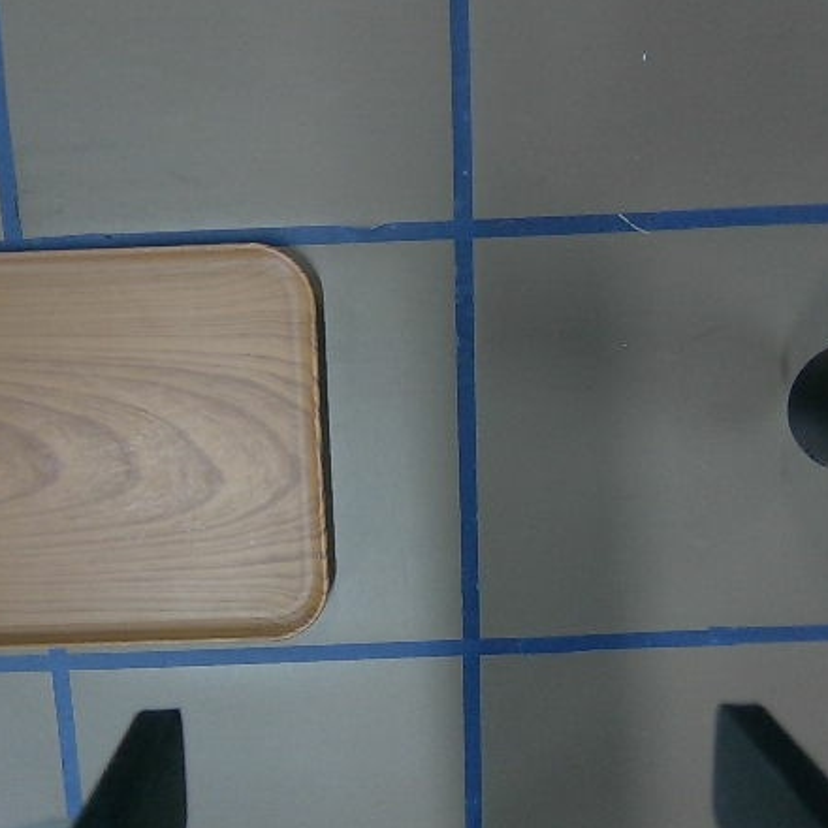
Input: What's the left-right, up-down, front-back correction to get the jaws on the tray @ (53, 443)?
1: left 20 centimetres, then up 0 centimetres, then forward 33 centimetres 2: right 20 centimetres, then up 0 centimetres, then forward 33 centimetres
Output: 1: left 20 centimetres, then up 0 centimetres, then forward 33 centimetres
